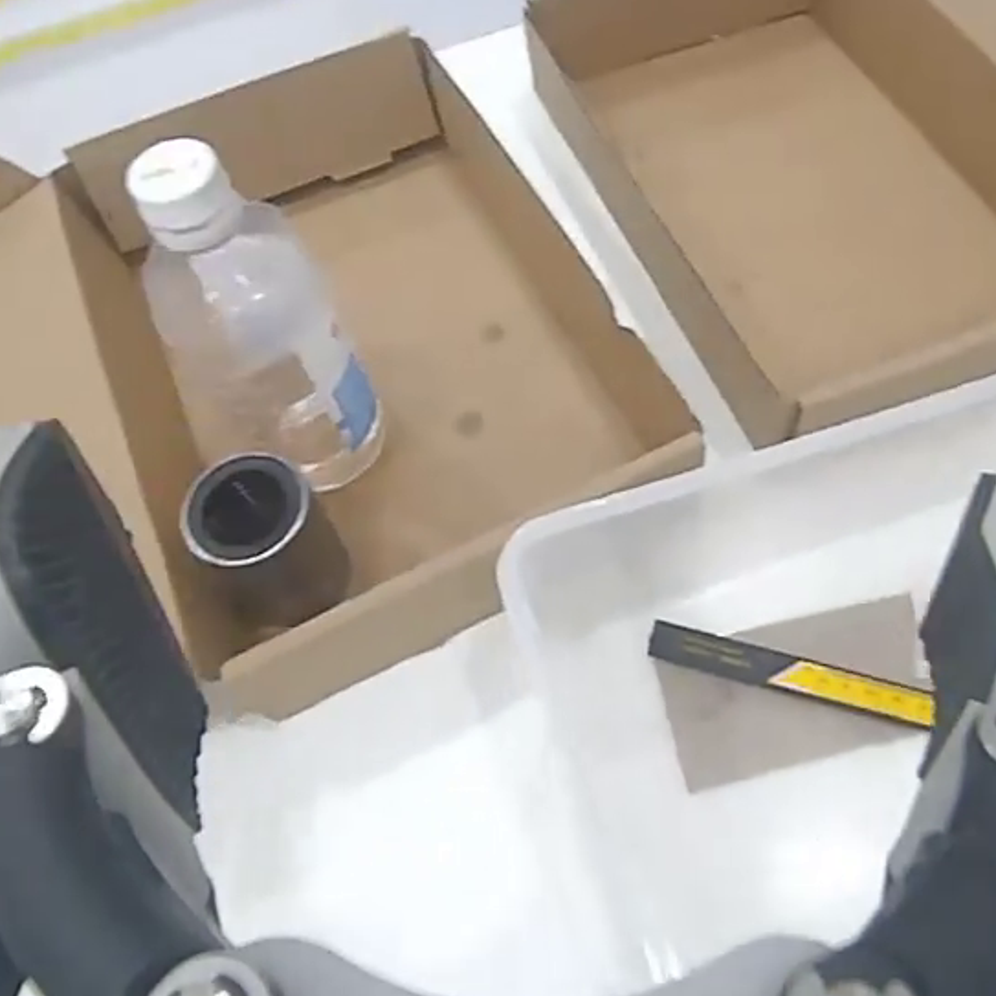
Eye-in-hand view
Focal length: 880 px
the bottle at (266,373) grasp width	6.3 cm.
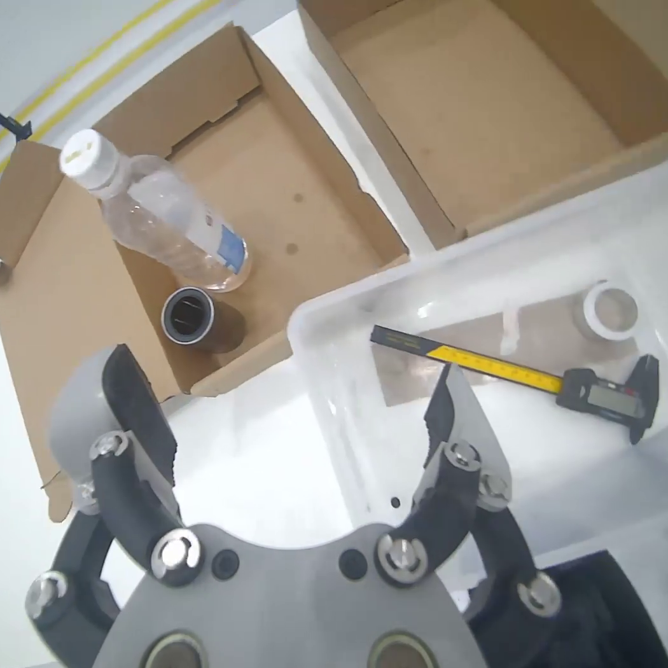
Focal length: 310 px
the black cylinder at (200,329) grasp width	4.4 cm.
